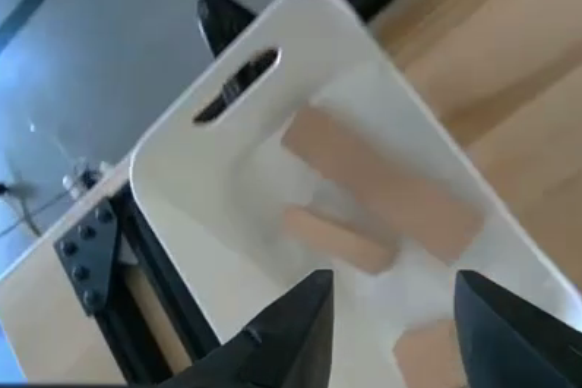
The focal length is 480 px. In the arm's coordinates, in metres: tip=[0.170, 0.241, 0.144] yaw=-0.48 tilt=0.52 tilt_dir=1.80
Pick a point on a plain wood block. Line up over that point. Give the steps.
Plain wood block: at (437, 220)
Going straight down, the gripper lands at: (480, 259)
Error right in the image ≈ -0.022 m
Error up in the image ≈ 0.021 m
Image right, in the arm's axes = (cos(yaw), sin(yaw)) = (cos(-0.48), sin(-0.48)) = (0.887, -0.462)
Image up, in the arm's axes = (-sin(yaw), cos(yaw)) = (0.462, 0.887)
Move = error right × image right + error up × image up = -0.022 × (0.887, -0.462) + 0.021 × (0.462, 0.887) = (-0.010, 0.029) m
Target = tip + move = (0.170, 0.241) + (-0.010, 0.029) = (0.160, 0.270) m
Length of the move = √((-0.010)² + 0.029²) = 0.031 m
Lined up to begin with (within 0.02 m)? 0.031 ≥ 0.02, so no
